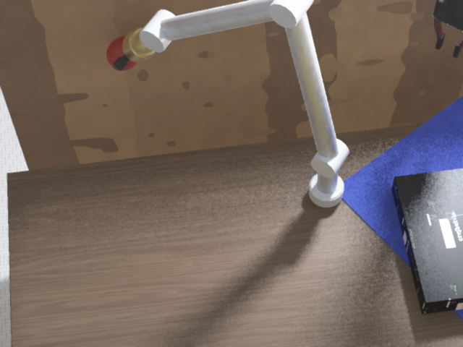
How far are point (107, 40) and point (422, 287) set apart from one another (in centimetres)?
87.1

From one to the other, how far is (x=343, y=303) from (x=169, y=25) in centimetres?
65.6

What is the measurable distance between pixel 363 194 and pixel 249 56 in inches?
17.45

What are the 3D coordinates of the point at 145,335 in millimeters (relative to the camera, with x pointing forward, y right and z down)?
(2133, -170, 323)

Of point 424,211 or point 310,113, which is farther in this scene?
point 424,211

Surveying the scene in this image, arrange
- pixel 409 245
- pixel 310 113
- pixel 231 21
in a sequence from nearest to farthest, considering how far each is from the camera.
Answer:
pixel 231 21 → pixel 310 113 → pixel 409 245

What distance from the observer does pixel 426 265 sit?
213.9 centimetres

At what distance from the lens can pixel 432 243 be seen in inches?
85.21

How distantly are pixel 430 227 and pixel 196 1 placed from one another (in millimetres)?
688

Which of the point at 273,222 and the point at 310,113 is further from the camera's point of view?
the point at 273,222

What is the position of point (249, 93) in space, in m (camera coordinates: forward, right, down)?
(2.615, 0.045, -0.195)

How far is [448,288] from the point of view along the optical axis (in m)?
2.111

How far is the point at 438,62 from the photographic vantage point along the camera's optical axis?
102.68 inches

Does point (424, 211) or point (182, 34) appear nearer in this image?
point (182, 34)

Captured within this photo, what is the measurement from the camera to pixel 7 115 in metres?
3.538

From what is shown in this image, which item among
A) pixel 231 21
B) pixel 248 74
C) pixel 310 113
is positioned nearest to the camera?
pixel 231 21

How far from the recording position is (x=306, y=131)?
9.157 feet

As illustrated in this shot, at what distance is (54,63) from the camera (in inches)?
95.21

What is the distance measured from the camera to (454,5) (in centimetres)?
204.9

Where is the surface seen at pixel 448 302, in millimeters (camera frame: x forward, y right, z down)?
(2110, 426, 254)

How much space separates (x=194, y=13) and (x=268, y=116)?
76.8cm

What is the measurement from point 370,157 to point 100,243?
61.2cm

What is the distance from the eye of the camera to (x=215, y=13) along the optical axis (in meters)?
1.934
